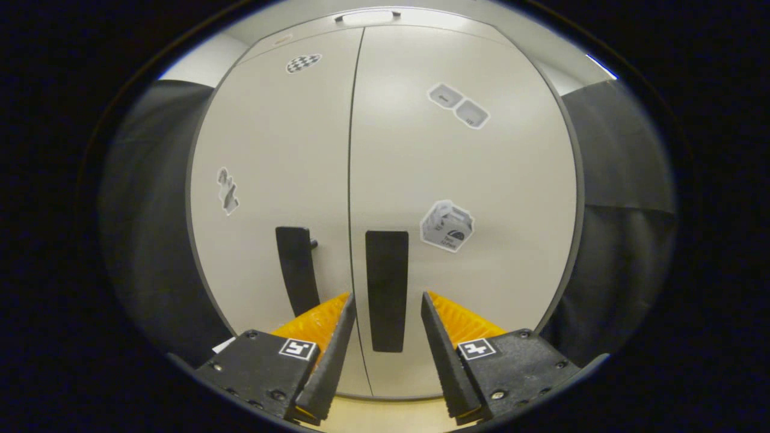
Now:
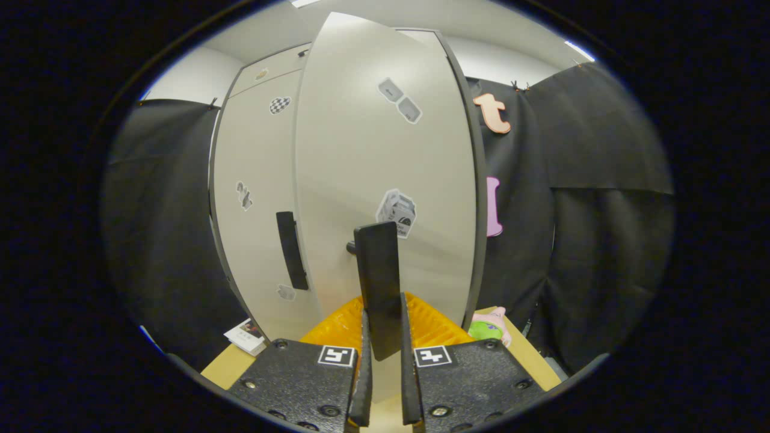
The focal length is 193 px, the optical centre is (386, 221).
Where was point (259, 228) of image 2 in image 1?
[249, 245]
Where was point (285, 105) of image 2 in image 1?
[311, 62]
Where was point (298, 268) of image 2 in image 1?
hidden
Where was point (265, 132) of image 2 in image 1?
[274, 95]
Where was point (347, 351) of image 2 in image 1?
on the gripper
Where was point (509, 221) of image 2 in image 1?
hidden
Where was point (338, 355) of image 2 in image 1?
on the gripper
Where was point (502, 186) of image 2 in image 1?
hidden
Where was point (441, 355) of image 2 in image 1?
on the gripper
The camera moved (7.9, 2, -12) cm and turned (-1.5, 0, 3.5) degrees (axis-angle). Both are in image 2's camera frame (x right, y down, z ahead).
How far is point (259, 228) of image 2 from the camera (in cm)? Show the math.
Same point in image 1: (249, 245)
Lens distortion: too large to triangulate
Depth: about 29.6 cm
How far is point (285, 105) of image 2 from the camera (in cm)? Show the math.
Same point in image 1: (311, 62)
Lens distortion: too large to triangulate
Depth: about 25.6 cm
